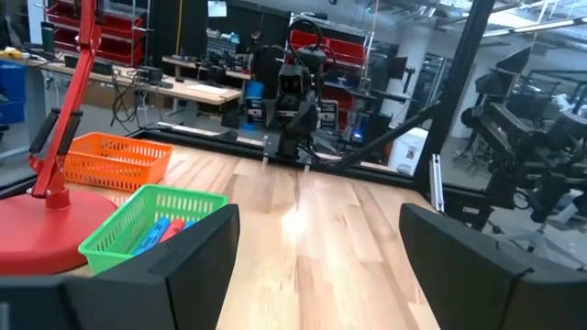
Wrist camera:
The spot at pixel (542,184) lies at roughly 680 mm from the camera.
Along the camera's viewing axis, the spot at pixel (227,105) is 2330 mm out.
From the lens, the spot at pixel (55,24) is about 4427 mm away.
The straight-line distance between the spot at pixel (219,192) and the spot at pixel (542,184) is 725 mm.
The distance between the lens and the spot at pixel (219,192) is 555 mm.
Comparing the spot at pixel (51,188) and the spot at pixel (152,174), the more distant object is the spot at pixel (152,174).
